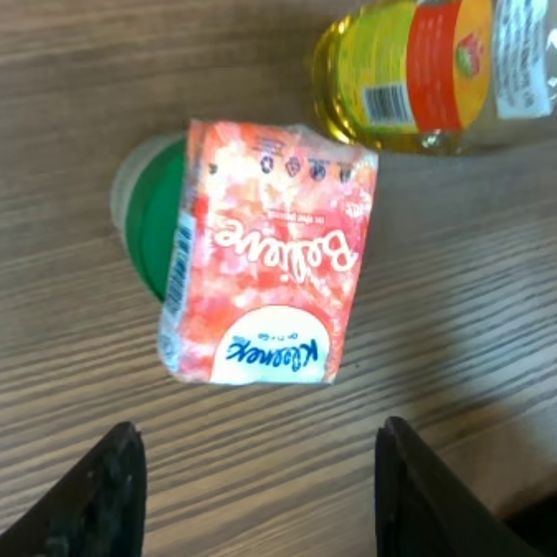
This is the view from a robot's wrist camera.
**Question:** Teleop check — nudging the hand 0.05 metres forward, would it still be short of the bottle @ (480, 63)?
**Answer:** Yes.

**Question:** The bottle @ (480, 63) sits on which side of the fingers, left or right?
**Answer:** Right.

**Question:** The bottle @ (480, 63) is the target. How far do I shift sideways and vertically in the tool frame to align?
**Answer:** Right by 0.066 metres; up by 0.055 metres.

